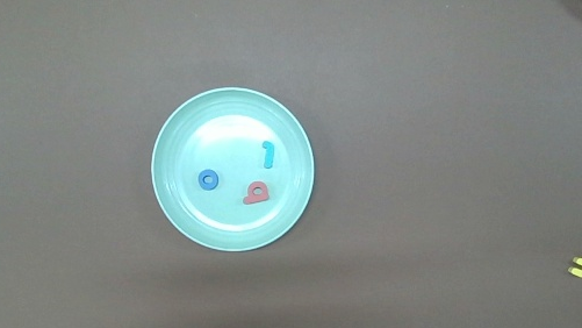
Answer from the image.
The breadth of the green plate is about 0.197 m.
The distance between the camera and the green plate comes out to 0.567 m.
